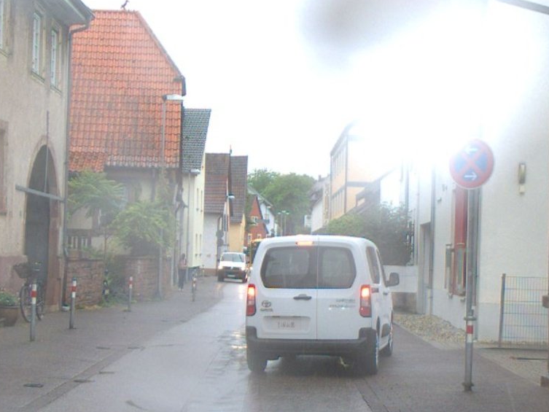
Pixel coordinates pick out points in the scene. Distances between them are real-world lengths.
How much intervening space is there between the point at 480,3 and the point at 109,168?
18.5 metres

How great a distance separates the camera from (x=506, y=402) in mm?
12835

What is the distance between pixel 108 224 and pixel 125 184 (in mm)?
1387

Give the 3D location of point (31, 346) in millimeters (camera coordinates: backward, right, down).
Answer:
(-18077, -3747, 2057)

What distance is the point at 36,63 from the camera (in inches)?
1020

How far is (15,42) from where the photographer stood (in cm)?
2368

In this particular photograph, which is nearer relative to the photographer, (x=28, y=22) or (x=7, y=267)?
(x=7, y=267)

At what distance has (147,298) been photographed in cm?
3690

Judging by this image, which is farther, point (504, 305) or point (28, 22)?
point (28, 22)

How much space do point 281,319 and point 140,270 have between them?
21.4 meters

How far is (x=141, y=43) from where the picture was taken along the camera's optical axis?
4338 centimetres

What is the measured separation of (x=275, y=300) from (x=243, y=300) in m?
0.42

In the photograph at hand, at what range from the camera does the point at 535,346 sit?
22030 millimetres

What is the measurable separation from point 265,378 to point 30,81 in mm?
12008

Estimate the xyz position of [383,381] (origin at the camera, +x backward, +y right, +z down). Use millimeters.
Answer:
(-14993, 1396, 2133)

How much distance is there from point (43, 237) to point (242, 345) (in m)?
14.5

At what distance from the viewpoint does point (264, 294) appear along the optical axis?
50.8 feet

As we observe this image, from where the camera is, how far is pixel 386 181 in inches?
2338

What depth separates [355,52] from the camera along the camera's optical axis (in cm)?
1421

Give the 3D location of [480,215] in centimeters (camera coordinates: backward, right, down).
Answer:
(-2343, 408, 19)
